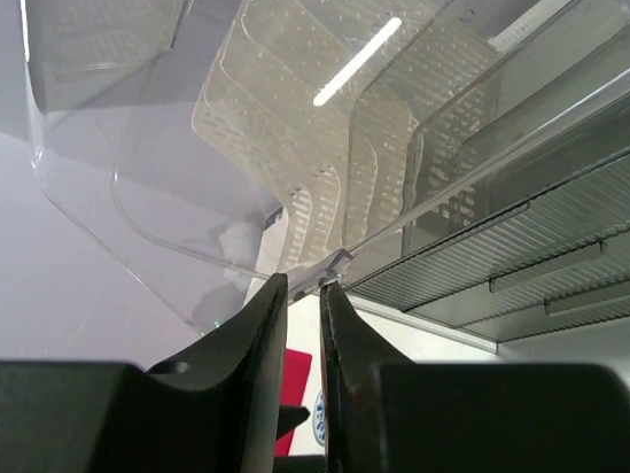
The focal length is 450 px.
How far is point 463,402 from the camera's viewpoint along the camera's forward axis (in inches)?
1.25

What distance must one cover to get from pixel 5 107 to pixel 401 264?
0.96 metres

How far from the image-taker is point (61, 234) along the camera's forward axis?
38.59 inches

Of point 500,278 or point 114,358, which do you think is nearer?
point 500,278

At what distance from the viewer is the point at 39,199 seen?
0.98m

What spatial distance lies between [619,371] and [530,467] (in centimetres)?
31.9

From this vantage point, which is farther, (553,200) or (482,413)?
(553,200)

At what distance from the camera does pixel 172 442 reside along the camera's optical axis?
46mm

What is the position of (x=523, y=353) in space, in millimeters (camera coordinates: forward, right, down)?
(350, 165, 92)

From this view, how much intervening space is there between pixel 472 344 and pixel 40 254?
907mm

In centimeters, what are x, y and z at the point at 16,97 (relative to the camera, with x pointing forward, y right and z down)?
(90.1, -59.7, -27.9)

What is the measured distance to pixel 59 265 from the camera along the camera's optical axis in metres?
0.96

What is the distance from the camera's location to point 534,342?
344mm

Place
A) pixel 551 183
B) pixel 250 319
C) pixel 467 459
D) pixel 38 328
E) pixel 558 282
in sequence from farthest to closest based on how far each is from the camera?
pixel 38 328, pixel 558 282, pixel 551 183, pixel 250 319, pixel 467 459

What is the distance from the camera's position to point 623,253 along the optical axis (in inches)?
9.96

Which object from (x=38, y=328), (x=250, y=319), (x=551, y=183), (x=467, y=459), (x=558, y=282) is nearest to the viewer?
(x=467, y=459)

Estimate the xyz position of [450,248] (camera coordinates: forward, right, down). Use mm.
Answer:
(285, 86, 8)

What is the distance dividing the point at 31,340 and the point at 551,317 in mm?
947

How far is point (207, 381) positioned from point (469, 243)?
0.24 metres

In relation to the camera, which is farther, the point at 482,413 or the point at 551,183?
the point at 551,183

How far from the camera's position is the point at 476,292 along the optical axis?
1.098 feet

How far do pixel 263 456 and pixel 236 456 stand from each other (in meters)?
0.03

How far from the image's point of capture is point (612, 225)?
9.11 inches
